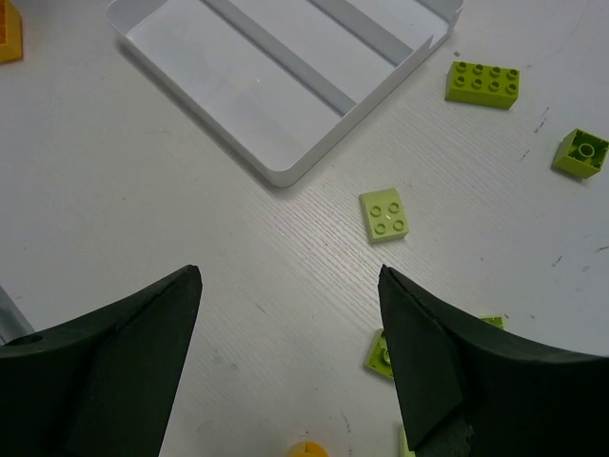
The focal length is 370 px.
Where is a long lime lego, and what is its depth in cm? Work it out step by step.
Location: (482, 83)
Edge pixels: (446, 79), (519, 90)
Size in the image = √((519 - 446)² + (90 - 79)²) = 74 px
Physical size ≈ 6.7 cm
Distance from the camera = focal length · physical size / size in the image = 370 · 6.7 / 74 = 33.5 cm
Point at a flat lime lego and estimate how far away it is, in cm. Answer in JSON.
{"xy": [385, 215], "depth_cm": 32.2}
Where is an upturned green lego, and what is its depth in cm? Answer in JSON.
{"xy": [581, 152], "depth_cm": 32.8}
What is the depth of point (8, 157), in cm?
37.4
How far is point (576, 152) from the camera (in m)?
0.333
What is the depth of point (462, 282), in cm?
32.4
